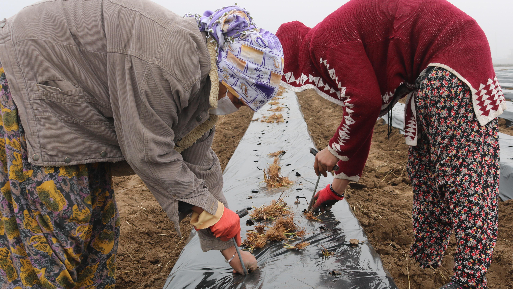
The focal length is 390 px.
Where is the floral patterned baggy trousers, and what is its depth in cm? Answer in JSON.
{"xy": [453, 180], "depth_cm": 131.9}
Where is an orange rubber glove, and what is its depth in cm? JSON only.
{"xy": [227, 226], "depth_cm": 119.6}
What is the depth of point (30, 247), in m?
1.031
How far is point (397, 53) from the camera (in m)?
1.389
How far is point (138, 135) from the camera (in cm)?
98.0
